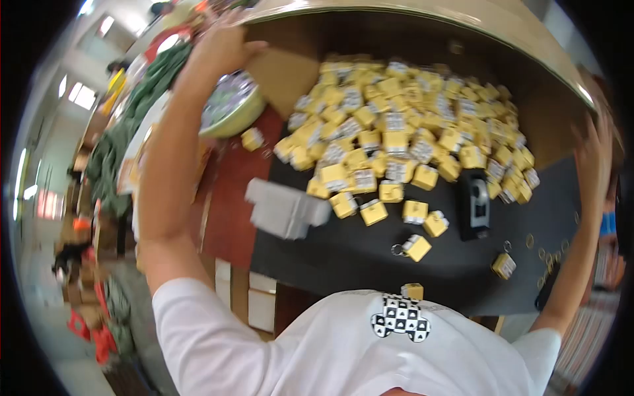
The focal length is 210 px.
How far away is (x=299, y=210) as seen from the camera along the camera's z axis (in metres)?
0.432

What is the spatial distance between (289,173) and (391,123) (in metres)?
0.407

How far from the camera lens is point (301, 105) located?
0.499 m

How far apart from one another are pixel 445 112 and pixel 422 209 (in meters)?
0.249

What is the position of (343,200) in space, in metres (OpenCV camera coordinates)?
(0.047, -0.020, 0.418)

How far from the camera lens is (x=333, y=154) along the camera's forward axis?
0.406 meters

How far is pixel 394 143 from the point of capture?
1.228 ft

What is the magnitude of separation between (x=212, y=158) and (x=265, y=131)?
0.688 ft

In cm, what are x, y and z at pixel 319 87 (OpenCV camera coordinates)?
(-0.1, -34.0, 49.2)

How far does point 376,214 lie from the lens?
400 mm

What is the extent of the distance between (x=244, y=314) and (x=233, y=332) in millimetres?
830

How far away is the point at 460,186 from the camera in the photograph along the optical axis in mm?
365

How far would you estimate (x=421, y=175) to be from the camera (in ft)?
1.284

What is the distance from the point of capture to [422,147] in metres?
0.359

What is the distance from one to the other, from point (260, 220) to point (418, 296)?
381 millimetres

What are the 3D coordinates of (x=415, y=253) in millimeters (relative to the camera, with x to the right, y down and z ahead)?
(187, 84, 364)

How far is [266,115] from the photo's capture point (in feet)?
1.942

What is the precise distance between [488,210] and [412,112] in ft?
0.929
